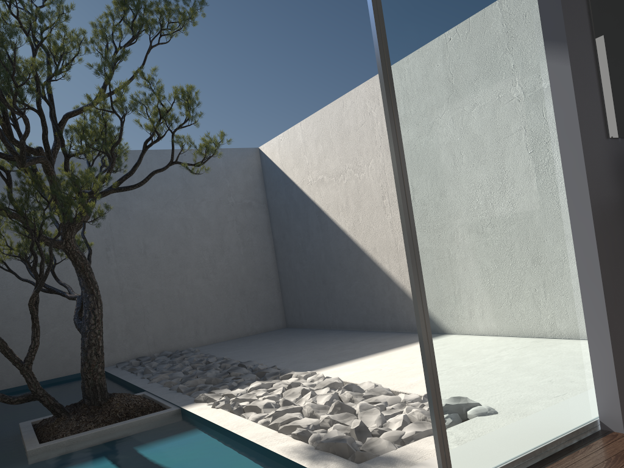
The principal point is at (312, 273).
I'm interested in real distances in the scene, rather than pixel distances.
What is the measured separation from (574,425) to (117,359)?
590 centimetres

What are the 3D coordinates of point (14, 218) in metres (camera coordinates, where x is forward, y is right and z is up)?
(3.70, -2.04, 0.38)

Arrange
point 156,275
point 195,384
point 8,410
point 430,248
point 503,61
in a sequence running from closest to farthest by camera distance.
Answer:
point 430,248
point 503,61
point 195,384
point 8,410
point 156,275

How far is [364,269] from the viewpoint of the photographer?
6329mm

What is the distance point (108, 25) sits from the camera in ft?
12.3

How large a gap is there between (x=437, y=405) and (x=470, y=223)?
668 millimetres

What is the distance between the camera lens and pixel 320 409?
319cm

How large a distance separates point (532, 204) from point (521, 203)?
0.07 m

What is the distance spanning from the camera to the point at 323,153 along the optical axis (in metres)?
6.71

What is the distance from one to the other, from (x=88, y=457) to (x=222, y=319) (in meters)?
4.48

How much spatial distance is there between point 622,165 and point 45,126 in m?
3.24

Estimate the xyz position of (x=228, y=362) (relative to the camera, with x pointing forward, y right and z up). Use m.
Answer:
(5.49, -0.85, -0.91)

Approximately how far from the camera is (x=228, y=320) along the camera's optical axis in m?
7.71

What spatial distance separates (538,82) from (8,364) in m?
6.30

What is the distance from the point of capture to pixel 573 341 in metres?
2.25

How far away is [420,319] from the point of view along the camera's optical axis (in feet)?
5.94

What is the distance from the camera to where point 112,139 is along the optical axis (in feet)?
10.9

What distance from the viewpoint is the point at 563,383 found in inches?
86.5

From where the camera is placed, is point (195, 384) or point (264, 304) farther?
point (264, 304)

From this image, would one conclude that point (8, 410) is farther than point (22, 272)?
No

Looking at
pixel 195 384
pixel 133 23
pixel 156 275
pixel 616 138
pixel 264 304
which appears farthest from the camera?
pixel 264 304

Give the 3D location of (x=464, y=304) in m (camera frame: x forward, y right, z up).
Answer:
(1.94, 0.55, -0.11)

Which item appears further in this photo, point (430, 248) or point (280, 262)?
point (280, 262)
